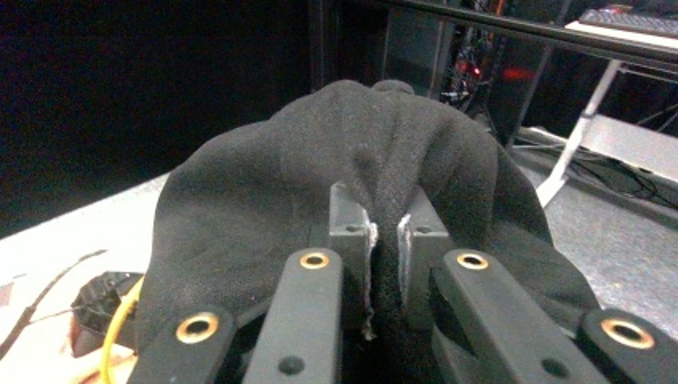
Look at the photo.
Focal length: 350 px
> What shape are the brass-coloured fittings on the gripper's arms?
They are round rings with a hole in the middle.
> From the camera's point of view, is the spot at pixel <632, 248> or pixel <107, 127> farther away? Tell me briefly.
The spot at pixel <632, 248> is the farther one.
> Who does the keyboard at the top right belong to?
The photo doesn't show who owns it, so I can't tell.
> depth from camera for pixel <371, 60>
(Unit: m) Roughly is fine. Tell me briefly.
Roughly 1.5 m from the viewpoint.
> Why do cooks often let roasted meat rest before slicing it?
Resting helps the meat hold on to its juices, so less runs out when it's cut.
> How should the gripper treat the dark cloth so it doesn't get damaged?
Pinch it gently and lift it slowly so the fabric doesn't snag or stretch.
